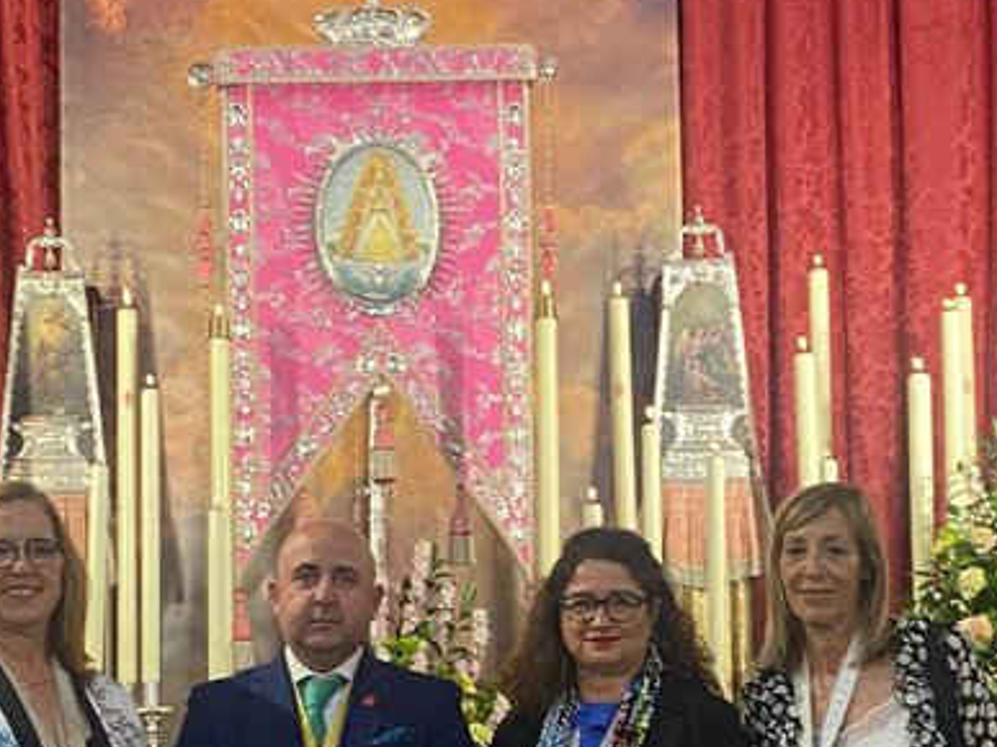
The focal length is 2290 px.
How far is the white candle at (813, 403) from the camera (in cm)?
557.8
